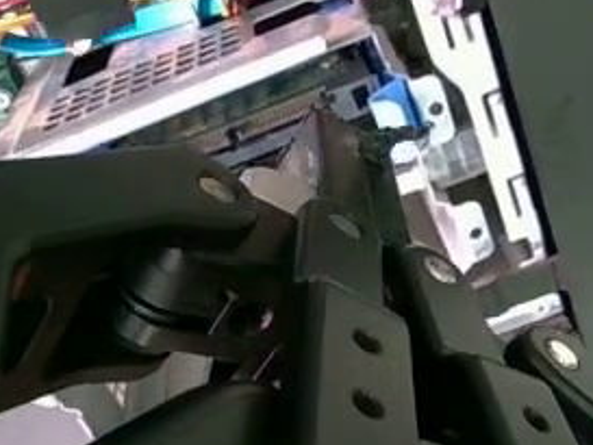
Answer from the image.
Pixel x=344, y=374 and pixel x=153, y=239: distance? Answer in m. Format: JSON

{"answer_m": 0.031}

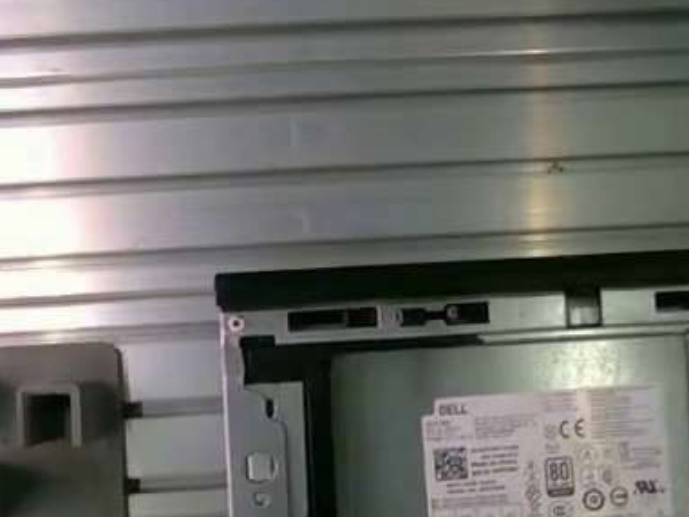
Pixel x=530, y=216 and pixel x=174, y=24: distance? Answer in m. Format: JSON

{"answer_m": 0.217}

